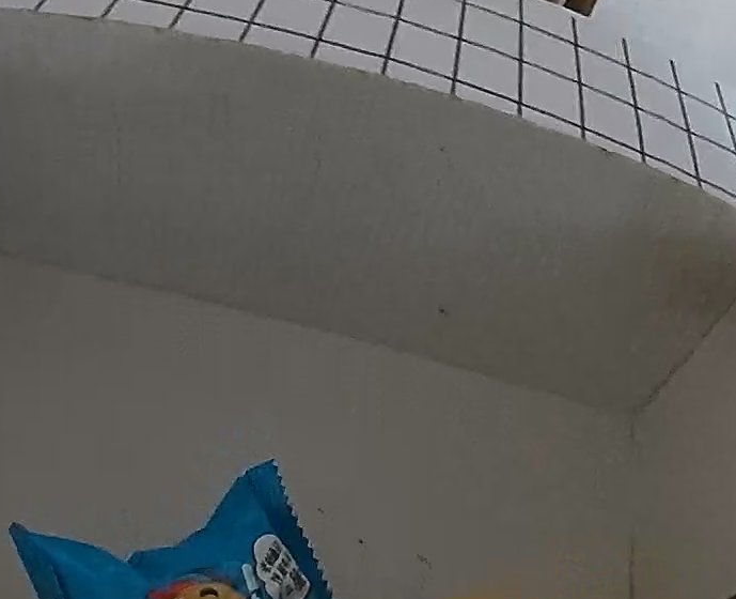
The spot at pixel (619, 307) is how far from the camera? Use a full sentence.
The spot at pixel (619, 307) has a depth from the camera of 27.0 cm.
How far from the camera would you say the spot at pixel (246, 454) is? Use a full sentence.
The z-distance from the camera to the spot at pixel (246, 454) is 25.6 cm.
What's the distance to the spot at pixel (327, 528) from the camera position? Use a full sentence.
From the look of it, the spot at pixel (327, 528) is 24.7 cm from the camera.
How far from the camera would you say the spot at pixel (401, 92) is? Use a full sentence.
From the viewpoint of this photo, the spot at pixel (401, 92) is 22.6 cm away.
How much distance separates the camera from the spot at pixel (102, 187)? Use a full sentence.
The estimated depth of the spot at pixel (102, 187) from the camera is 25.6 cm.
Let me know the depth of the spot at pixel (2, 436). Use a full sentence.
The estimated depth of the spot at pixel (2, 436) from the camera is 23.6 cm.
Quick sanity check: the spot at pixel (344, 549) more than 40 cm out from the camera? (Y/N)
N.
